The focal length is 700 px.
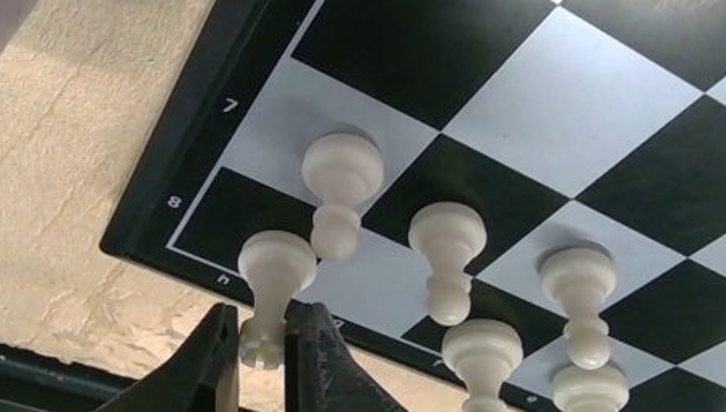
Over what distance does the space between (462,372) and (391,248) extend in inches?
1.56

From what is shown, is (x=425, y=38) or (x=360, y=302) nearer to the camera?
(x=425, y=38)

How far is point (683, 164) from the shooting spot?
0.133 meters

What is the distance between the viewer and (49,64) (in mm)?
144

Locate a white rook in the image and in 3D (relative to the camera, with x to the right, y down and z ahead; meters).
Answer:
[274,274], at (-0.019, 0.015, 0.149)

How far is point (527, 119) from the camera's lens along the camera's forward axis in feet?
0.417

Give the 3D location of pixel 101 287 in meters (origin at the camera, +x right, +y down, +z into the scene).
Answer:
(-0.079, 0.025, 0.205)

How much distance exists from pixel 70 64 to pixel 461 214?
8.8 cm

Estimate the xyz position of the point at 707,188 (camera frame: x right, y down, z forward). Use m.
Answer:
(0.065, -0.003, 0.137)

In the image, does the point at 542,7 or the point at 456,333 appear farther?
the point at 456,333

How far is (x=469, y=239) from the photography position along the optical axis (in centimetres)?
14.4

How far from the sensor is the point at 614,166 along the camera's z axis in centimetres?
13.4

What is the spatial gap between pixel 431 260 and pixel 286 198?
33 millimetres

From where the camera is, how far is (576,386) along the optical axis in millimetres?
182

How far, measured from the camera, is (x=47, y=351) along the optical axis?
237 mm

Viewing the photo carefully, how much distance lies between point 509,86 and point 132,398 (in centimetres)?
7.9

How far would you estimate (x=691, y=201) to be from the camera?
0.140m

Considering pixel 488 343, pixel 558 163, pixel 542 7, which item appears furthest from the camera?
pixel 488 343
